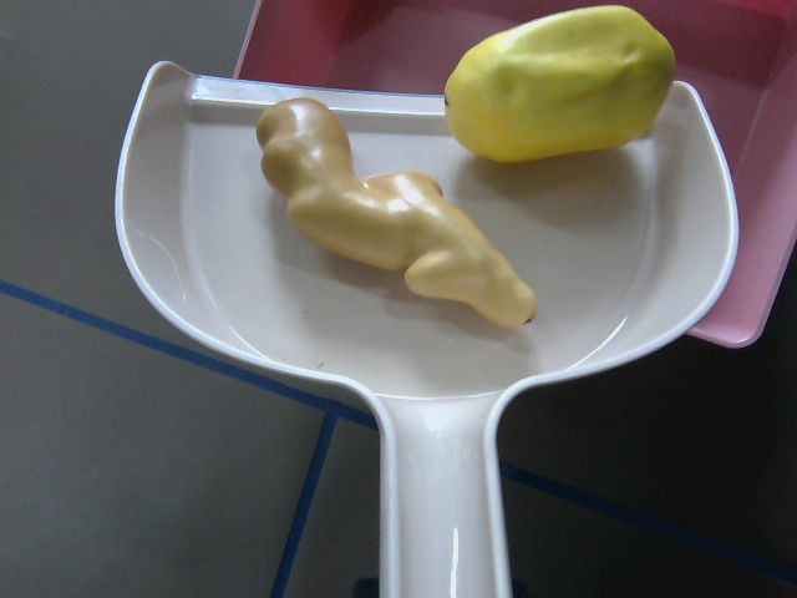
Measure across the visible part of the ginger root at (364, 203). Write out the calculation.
Actual size: about 13.3 cm
Edges: (256, 131), (532, 317)
Size in pixels = sqrt((532 - 256)^2 + (317 - 131)^2) = 333 px
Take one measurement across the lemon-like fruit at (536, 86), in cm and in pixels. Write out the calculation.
Actual size: about 8.5 cm
Edges: (445, 100), (675, 67)
Size in pixels = sqrt((675 - 445)^2 + (100 - 67)^2) = 232 px
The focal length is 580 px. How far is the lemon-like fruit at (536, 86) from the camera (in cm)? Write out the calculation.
Depth = focal length * actual size / size in pixels = 580 * 8.5 / 232 = 21.2 cm
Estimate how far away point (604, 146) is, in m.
0.226
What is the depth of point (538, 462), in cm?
40.5
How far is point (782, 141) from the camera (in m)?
0.339
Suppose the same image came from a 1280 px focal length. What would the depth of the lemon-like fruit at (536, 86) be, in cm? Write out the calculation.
Depth = focal length * actual size / size in pixels = 1280 * 8.5 / 232 = 46.9 cm
